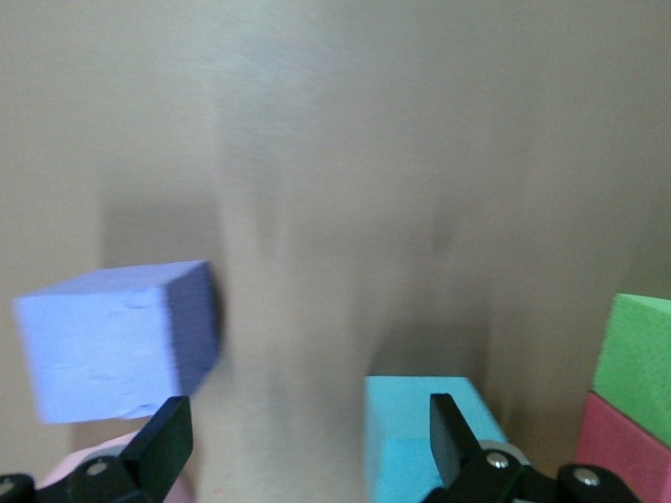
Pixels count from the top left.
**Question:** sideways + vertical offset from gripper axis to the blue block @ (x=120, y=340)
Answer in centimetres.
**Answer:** It's 8.1 cm to the left and 2.2 cm up.

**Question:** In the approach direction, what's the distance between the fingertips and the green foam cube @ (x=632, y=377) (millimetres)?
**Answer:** About 45 mm.

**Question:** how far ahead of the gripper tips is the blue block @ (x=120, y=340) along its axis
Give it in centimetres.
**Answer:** That'd be 1.0 cm.

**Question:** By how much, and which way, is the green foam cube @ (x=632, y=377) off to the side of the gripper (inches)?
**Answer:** Close to 6.6 in to the right.

